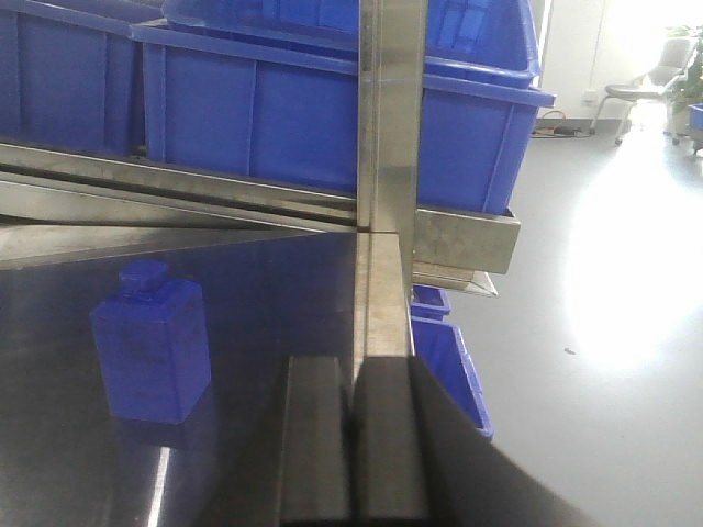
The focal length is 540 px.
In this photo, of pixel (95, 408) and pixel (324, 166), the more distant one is pixel (324, 166).
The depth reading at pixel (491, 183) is 24.9 inches.
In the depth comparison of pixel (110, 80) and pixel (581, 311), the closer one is pixel (110, 80).
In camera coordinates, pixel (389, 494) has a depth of 3.1 inches.
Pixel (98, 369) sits 13.9 inches from the camera.
